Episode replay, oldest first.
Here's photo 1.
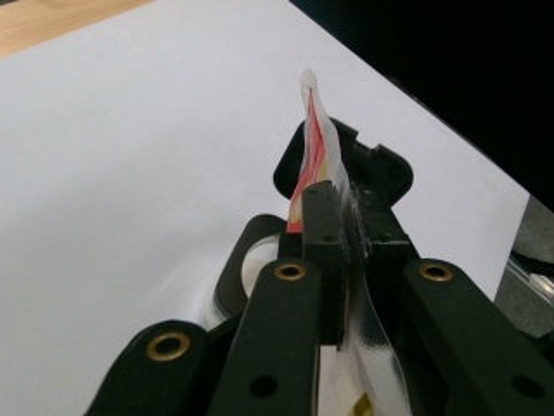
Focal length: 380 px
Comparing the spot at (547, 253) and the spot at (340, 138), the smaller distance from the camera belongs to the spot at (340, 138).
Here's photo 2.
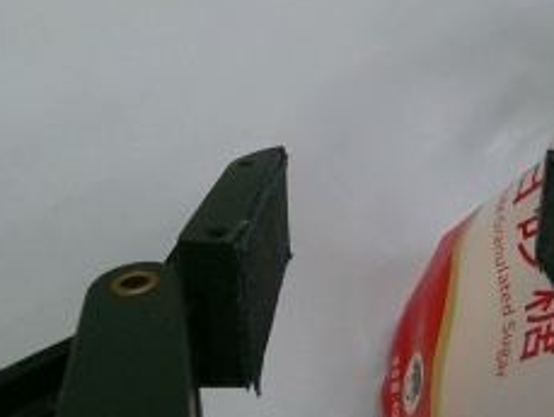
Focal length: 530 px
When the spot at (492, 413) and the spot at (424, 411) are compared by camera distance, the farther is the spot at (424, 411).
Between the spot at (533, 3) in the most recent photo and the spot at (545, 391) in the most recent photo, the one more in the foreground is the spot at (545, 391) in the most recent photo.
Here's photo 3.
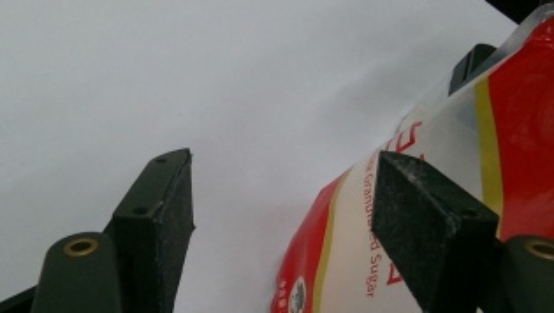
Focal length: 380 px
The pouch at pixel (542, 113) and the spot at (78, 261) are 12.4 centimetres apart.
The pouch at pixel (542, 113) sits 11.4 centimetres from the camera.
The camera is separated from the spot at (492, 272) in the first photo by 39.4 centimetres.
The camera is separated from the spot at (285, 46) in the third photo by 35.3 centimetres.
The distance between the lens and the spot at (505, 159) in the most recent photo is 11.9 centimetres.
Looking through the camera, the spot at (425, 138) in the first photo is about 46.4 centimetres away.
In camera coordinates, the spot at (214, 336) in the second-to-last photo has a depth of 8.1 centimetres.
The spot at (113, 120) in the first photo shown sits 34.9 centimetres from the camera.
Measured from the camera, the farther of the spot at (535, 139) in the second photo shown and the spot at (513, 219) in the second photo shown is the spot at (535, 139) in the second photo shown.
